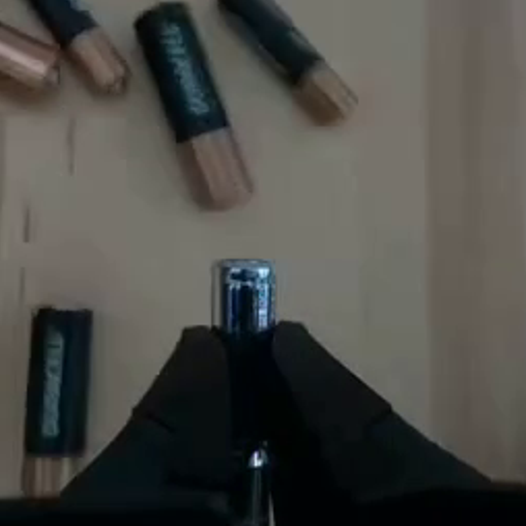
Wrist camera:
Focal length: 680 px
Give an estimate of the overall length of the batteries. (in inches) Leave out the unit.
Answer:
2.0
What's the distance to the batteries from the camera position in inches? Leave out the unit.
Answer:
6.1
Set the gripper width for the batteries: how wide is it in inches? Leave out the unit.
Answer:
0.5
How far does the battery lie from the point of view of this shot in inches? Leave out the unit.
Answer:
3.9
